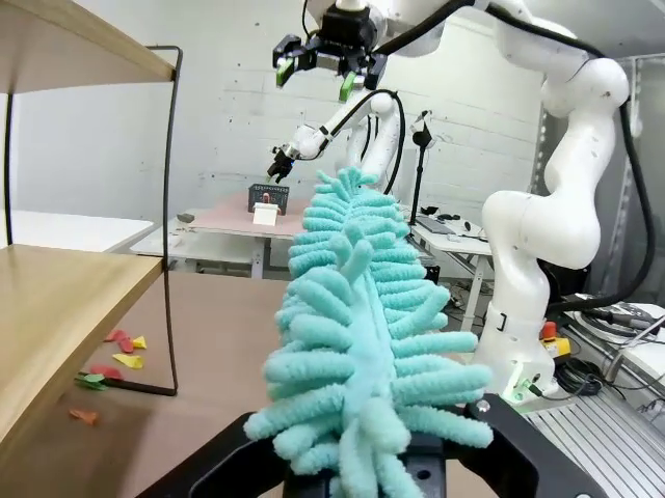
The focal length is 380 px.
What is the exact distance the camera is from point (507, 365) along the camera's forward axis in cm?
63.7

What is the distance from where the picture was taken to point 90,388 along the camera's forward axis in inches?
13.77

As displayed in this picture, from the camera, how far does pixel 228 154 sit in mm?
3157

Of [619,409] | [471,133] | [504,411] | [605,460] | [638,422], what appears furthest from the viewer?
[471,133]

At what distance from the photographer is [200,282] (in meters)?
0.71

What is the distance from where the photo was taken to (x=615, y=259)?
252.2cm

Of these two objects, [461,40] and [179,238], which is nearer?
[179,238]

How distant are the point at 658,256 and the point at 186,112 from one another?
13.311ft

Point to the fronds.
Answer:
[358, 415]

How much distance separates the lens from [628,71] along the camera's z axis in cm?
225.6

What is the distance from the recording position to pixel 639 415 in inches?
22.99

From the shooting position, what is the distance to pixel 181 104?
2.97 meters

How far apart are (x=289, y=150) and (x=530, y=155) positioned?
115.49 inches

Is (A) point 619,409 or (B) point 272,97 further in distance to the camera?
(B) point 272,97

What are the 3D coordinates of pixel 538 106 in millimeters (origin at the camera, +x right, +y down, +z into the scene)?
(2182, -1583, 3381)

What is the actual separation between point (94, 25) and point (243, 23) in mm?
3388

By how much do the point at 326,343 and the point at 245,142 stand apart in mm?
3306

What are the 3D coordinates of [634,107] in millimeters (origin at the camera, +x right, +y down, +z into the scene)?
(2500, -1228, 2230)
